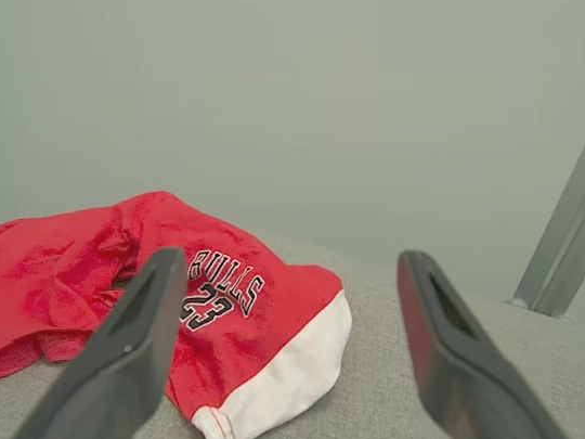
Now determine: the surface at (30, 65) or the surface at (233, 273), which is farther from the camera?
surface at (30, 65)
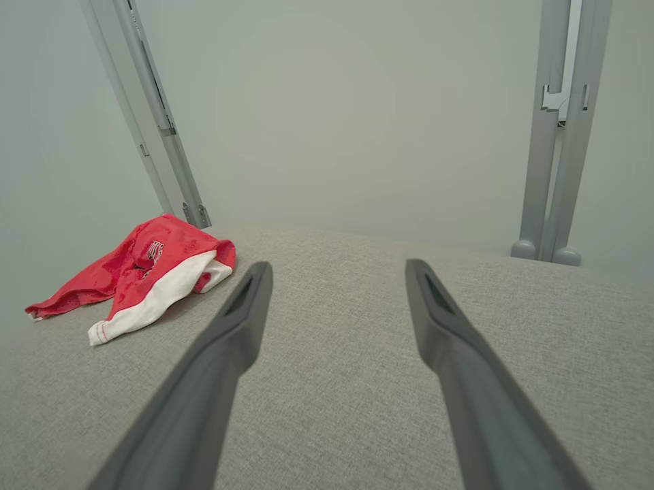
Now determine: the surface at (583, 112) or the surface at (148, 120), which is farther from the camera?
surface at (148, 120)
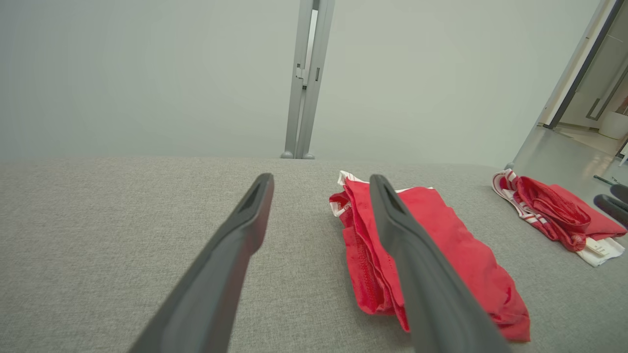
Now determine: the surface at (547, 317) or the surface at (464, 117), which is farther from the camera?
surface at (464, 117)
